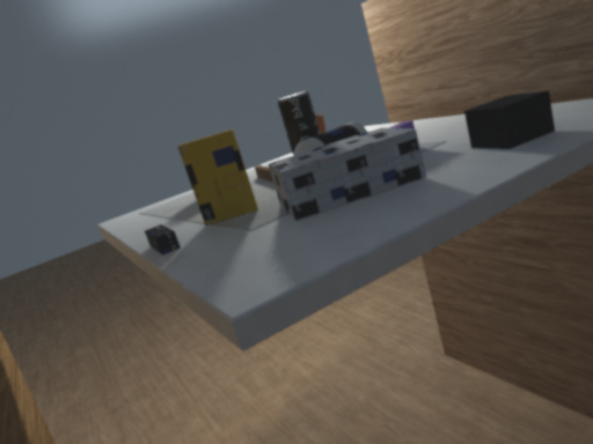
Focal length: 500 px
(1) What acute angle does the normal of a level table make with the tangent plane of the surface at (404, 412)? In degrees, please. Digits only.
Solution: 90
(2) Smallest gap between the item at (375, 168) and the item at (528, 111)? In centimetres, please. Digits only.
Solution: 10.5
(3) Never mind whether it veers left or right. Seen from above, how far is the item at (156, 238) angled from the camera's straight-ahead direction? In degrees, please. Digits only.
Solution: 24
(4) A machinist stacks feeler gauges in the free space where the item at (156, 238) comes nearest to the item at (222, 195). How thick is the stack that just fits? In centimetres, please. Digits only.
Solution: 5.3
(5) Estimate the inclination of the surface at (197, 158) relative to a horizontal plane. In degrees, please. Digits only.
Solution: 90
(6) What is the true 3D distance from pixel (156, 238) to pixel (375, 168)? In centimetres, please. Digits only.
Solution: 27.7
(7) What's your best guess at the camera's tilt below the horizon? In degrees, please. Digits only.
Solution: 15
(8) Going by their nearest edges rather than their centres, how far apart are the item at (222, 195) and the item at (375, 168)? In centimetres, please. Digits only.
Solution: 3.3
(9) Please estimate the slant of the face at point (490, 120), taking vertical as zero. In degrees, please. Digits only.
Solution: 0
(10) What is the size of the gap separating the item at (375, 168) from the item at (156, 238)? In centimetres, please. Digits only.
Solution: 14.0
